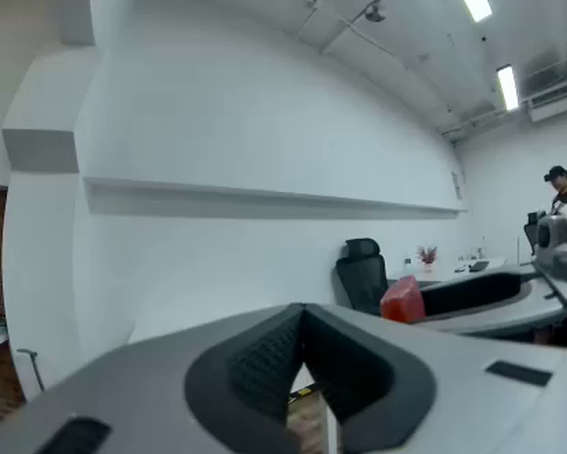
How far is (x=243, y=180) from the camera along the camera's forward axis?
1.17 meters

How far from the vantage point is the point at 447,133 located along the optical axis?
134.85 inches

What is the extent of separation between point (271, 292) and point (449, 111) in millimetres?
3902

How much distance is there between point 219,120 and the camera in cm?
113.6

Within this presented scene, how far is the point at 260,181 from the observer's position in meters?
1.22

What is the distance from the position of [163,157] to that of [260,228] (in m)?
0.71

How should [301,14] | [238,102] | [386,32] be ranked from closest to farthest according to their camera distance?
[238,102] → [301,14] → [386,32]

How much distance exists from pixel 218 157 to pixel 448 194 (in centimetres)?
375.2

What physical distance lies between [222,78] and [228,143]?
50.1 centimetres

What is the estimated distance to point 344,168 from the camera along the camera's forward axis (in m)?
1.61

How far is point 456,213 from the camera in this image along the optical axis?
335.9 centimetres

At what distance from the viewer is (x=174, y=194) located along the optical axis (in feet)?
3.69

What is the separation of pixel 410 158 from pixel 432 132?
162.0cm

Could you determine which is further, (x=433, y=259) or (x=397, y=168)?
(x=397, y=168)

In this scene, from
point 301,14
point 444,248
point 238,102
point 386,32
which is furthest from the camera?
point 444,248

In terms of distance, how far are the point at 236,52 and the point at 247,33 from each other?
318mm

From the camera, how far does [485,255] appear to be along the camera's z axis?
132.29 inches

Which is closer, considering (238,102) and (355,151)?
(238,102)

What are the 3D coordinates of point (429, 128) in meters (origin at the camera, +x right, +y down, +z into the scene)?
(2.732, -1.825, 3.037)

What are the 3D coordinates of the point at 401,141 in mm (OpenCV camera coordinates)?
(1539, -1095, 2279)

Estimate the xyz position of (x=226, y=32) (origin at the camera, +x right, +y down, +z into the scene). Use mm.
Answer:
(-499, -1514, 1210)

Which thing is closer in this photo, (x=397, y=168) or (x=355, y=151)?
(x=355, y=151)

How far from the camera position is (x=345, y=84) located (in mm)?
1856
